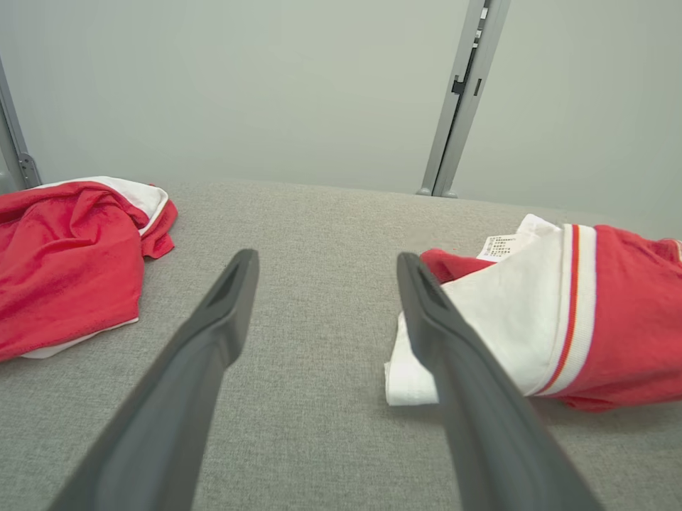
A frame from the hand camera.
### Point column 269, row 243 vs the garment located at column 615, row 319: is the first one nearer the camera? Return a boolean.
False

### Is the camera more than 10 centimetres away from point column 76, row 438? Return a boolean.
True

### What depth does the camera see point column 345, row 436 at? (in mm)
Roughly 200 millimetres.

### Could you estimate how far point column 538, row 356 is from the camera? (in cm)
Roughly 19.3 centimetres.

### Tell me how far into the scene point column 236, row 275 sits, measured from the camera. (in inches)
Roughly 3.6 inches.

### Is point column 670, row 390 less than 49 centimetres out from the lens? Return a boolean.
True

